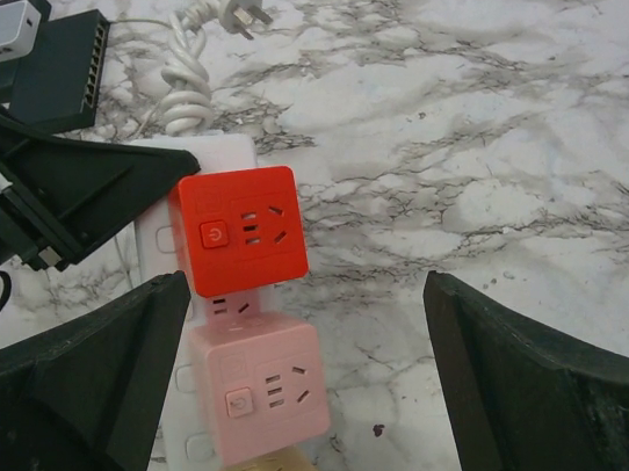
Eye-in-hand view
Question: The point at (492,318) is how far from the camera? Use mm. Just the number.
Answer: 100

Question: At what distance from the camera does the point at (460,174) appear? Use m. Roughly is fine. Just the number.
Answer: 0.40

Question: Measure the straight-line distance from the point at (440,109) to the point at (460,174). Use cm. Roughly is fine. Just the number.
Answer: 7

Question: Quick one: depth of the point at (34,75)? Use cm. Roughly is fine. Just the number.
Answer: 54

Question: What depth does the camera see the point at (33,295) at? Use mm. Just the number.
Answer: 455

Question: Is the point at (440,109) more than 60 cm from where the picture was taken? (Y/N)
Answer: N

